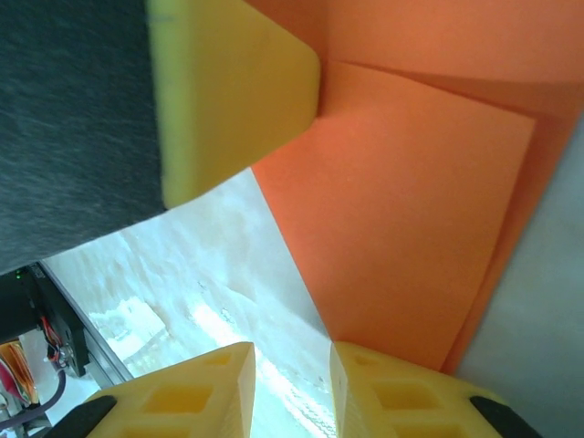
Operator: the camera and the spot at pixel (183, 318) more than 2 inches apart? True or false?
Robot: true
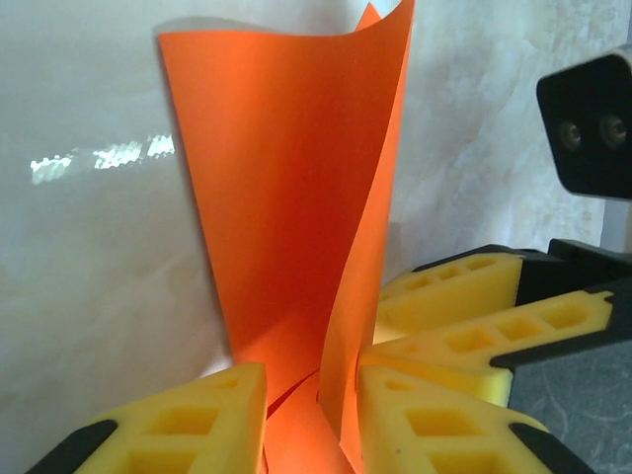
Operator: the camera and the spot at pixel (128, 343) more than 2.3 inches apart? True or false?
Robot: true
